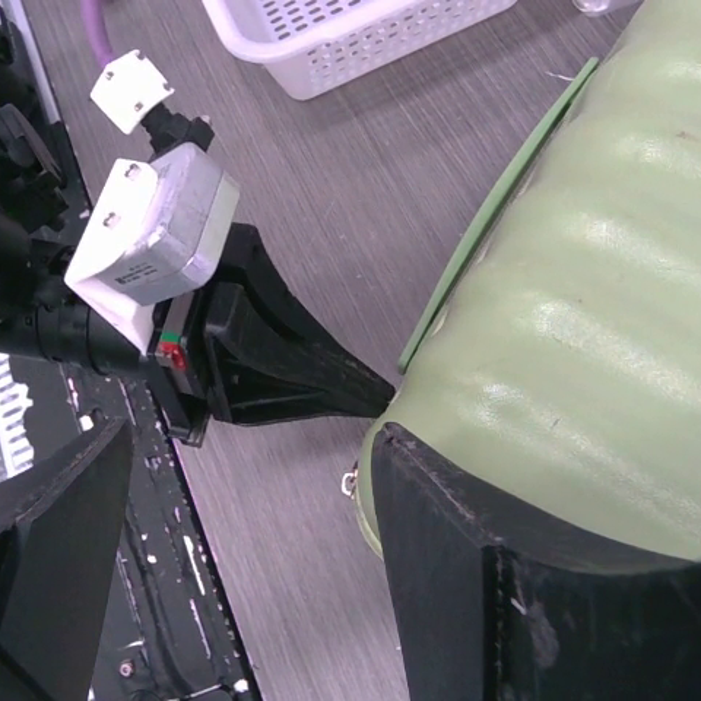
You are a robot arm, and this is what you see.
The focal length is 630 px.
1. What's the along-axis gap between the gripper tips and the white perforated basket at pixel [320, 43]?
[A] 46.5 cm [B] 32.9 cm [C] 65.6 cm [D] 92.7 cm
B
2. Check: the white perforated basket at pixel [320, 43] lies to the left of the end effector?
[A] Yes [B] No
B
